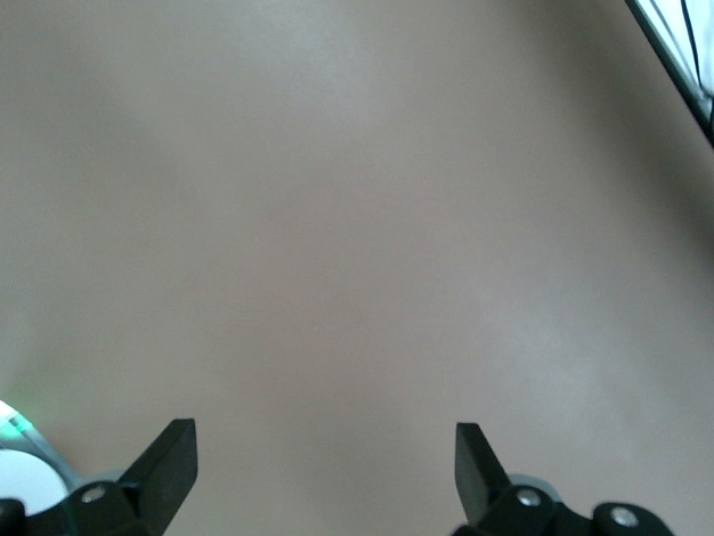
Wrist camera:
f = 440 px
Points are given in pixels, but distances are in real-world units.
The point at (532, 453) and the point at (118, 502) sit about 23.6 in from each other.
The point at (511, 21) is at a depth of 20.4 in.
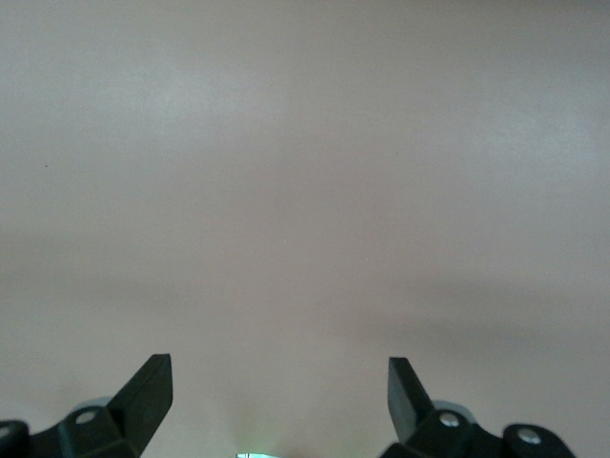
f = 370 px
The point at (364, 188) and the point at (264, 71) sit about 9.1 in from each other.
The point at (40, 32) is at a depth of 22.0 in.
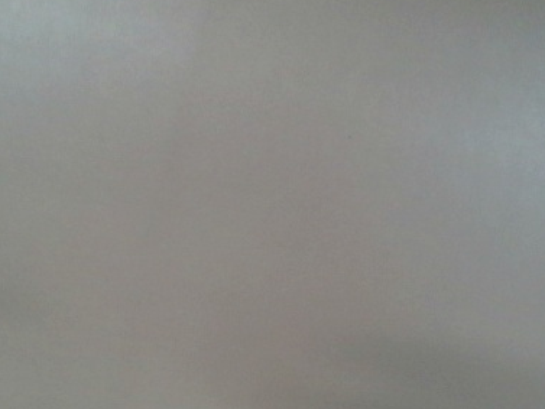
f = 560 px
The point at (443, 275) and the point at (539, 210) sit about 4.5 in from each other.
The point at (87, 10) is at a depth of 21.8 in.
